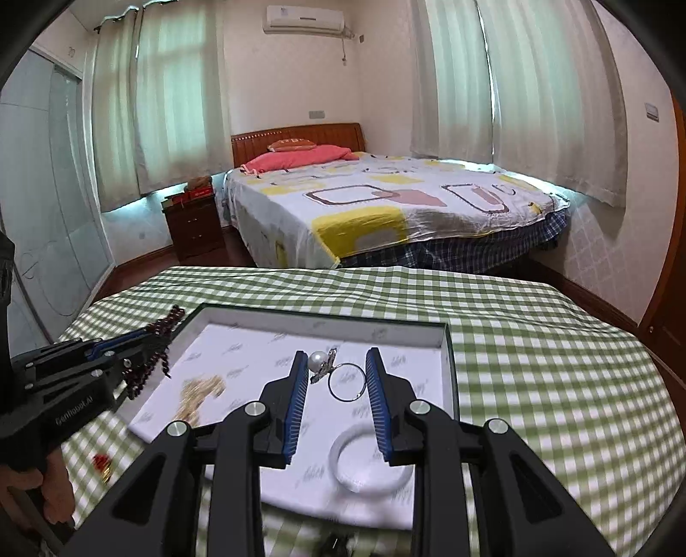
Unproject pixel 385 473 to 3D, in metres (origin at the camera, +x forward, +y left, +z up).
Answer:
(0.173, -0.040, -0.144)

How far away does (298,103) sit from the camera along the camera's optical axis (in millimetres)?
2126

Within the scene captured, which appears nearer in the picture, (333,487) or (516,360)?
(333,487)

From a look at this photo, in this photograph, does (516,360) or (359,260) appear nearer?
(516,360)

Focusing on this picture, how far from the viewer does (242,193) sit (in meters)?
1.272

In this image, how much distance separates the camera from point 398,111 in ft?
6.284

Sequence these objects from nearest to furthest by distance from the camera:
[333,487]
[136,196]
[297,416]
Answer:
1. [297,416]
2. [333,487]
3. [136,196]

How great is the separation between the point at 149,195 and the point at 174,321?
98.29 inches

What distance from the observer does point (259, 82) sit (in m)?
1.846

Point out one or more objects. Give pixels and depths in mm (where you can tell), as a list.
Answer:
- small red charm (103,465)
- pearl ring (347,381)
- tray (316,319): 311 mm
- white bangle (369,465)
- gold chain (200,396)
- green checked tablecloth (536,343): 265 mm

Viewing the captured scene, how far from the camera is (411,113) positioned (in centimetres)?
180.2

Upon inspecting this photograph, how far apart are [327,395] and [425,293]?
257mm

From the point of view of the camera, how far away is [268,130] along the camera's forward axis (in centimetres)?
209.1

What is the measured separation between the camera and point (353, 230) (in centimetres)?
52.8

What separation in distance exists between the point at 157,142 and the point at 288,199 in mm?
1973

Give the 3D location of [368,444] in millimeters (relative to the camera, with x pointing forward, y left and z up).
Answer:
(198, -28, -129)

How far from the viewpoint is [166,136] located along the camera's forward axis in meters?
1.635

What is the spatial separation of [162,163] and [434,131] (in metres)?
2.258
